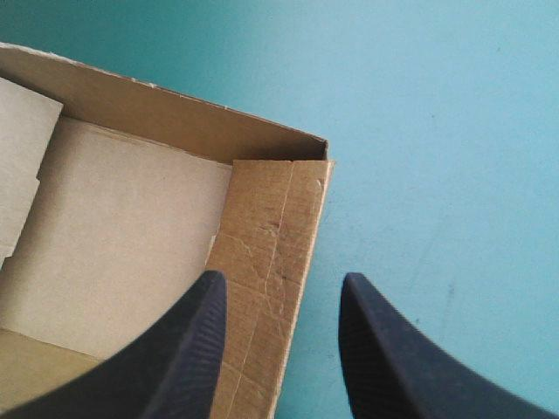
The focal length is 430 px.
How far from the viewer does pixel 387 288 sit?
1.178ft

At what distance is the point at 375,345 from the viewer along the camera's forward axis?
0.283 feet

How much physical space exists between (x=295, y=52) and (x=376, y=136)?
0.351ft

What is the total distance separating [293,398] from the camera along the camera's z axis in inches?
13.33

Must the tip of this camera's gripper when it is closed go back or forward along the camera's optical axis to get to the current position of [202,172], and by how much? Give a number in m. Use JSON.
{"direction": "forward", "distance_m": 0.245}

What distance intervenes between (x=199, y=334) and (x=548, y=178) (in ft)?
1.267

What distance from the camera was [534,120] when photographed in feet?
1.280

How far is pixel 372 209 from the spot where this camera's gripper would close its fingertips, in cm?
26.3

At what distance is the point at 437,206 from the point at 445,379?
321 mm

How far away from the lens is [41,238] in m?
0.349

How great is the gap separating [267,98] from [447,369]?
13.23 inches

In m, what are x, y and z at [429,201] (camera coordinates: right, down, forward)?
(0.130, 0.010, 0.374)

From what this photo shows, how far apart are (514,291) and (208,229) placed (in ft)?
0.847

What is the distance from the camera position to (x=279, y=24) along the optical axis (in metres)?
0.403

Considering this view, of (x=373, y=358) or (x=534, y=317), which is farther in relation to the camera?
(x=534, y=317)

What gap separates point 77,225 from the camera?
352 millimetres

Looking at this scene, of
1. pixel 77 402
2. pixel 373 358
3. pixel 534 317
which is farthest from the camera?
pixel 534 317

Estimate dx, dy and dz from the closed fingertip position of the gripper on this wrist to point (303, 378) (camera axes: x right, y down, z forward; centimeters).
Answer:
(1.8, 11.7, 22.0)

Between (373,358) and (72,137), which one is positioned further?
(72,137)

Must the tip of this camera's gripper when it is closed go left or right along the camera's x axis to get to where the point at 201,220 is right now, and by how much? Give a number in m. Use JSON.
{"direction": "left", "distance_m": 0.066}

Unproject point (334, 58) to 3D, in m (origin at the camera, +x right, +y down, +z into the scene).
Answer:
(0.052, -0.121, 0.400)

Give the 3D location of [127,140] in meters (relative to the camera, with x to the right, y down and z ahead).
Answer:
(-0.128, -0.041, 0.368)

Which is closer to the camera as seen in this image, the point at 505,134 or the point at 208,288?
the point at 208,288

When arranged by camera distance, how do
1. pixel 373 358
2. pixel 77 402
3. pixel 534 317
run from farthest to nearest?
pixel 534 317 → pixel 373 358 → pixel 77 402

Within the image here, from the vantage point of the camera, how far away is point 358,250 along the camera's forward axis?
36.6cm

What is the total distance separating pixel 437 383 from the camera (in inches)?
2.75

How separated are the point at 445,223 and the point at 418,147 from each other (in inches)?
2.72
